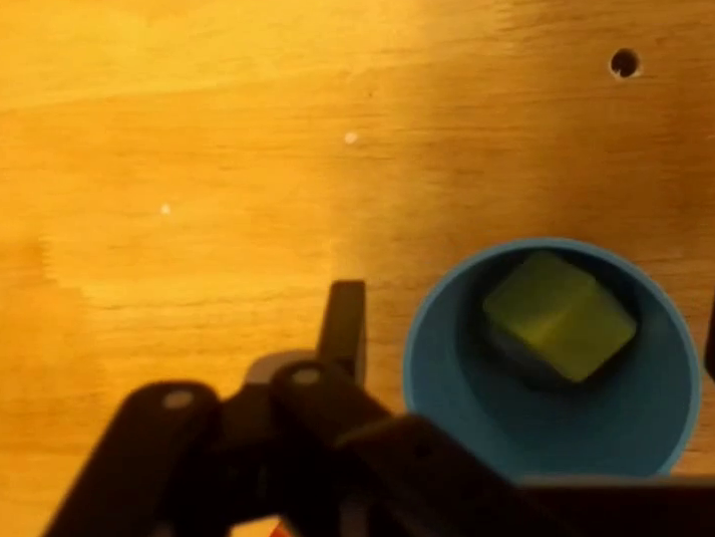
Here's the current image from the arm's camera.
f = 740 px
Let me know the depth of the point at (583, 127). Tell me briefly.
Around 26.7 cm.

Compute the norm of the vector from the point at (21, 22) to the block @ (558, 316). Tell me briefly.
Around 26.1 cm, point to point.

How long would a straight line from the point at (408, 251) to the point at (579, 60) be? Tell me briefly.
Just about 9.7 cm.

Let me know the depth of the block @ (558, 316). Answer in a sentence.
I'd estimate 23.0 cm.

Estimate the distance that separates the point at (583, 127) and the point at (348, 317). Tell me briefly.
16.7 cm or so.

